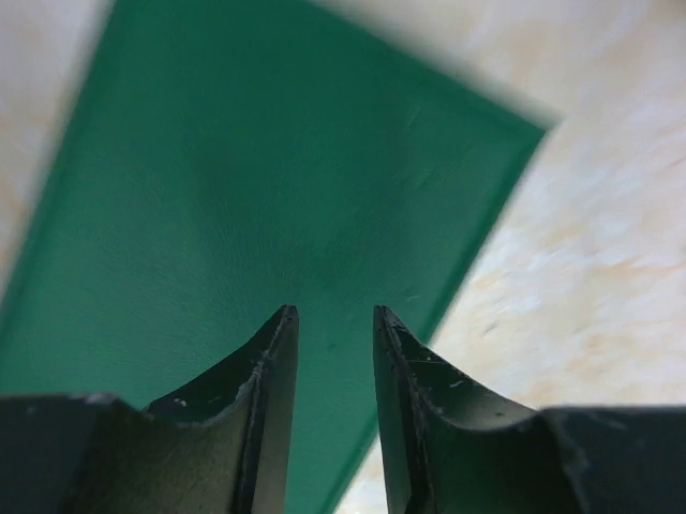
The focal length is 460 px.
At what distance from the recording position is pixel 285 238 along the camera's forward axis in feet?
0.680

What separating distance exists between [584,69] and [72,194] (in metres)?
0.279

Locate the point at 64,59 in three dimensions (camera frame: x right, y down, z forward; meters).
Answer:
(-0.151, -0.107, 0.245)

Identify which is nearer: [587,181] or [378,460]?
[587,181]

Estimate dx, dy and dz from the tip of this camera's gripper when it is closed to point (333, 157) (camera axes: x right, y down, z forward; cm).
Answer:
(-0.1, -6.2, 5.0)

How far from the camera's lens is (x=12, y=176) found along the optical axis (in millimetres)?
255

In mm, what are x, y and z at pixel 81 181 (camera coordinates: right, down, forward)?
(-113, -33, 197)

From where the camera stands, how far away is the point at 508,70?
0.870 feet

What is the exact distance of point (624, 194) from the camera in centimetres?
28.7

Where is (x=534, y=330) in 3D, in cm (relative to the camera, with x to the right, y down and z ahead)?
(12.4, 4.8, 30.2)

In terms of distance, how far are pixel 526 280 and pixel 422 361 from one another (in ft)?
0.724

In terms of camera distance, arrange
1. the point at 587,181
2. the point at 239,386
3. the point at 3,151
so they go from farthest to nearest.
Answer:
1. the point at 587,181
2. the point at 3,151
3. the point at 239,386

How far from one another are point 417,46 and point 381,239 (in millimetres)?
123

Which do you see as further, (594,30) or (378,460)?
(378,460)

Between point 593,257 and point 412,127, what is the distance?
17.1cm

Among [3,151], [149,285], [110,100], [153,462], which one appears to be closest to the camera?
[153,462]

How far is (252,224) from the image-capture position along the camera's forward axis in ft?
0.674

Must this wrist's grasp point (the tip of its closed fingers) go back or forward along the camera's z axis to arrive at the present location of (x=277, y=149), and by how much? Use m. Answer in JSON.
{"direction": "forward", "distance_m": 0.049}

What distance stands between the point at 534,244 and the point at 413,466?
0.809 feet

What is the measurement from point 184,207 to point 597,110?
0.788 ft

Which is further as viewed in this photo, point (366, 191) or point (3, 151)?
point (3, 151)

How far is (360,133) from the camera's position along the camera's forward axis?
197mm

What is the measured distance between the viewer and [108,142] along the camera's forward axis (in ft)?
0.636

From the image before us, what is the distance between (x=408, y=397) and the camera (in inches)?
3.24

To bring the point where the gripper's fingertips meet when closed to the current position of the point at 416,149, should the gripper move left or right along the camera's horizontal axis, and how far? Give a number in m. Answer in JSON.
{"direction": "right", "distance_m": 0.034}

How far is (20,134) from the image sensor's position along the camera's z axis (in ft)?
0.824

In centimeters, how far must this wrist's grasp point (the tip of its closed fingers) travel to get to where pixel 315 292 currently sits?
6.4
